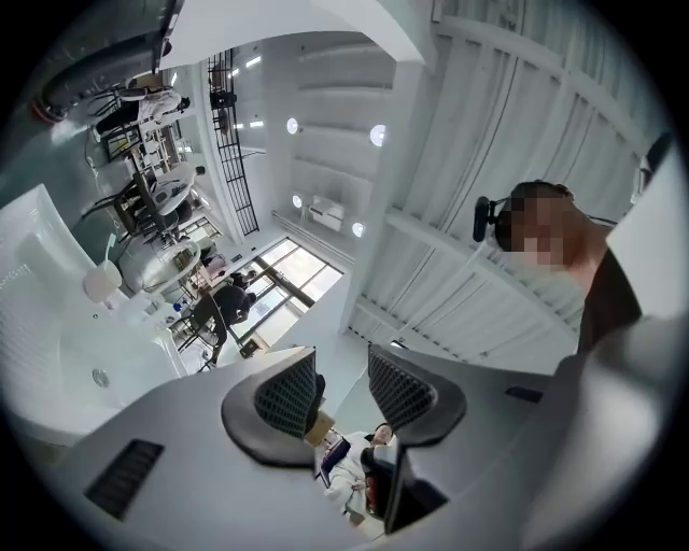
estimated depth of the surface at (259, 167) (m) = 5.26
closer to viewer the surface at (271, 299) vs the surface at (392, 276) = surface at (392, 276)
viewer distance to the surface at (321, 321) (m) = 4.58
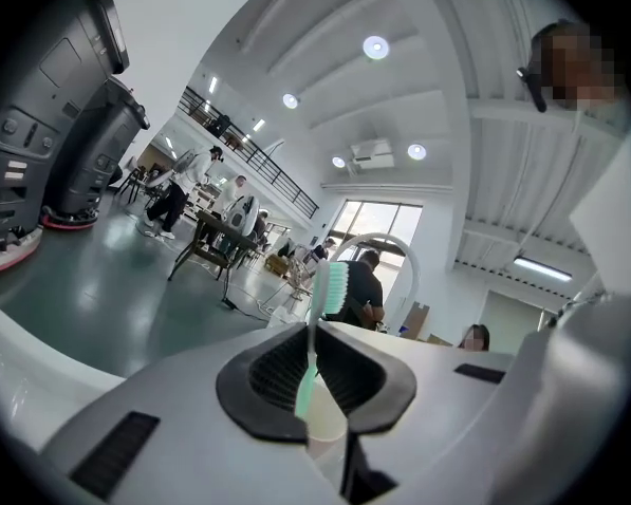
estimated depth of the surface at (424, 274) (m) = 3.67
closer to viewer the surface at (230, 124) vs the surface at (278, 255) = surface at (230, 124)
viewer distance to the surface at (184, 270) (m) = 1.34
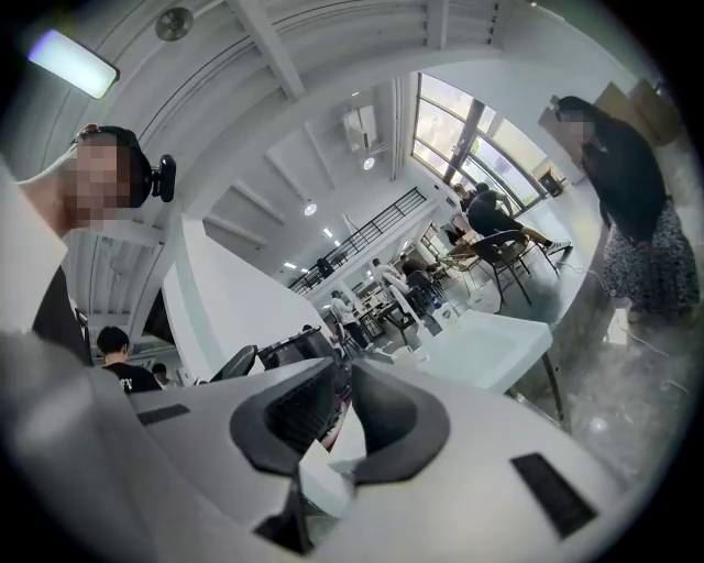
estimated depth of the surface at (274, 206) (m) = 5.70
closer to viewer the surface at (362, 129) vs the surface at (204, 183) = surface at (204, 183)
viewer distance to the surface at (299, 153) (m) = 4.33
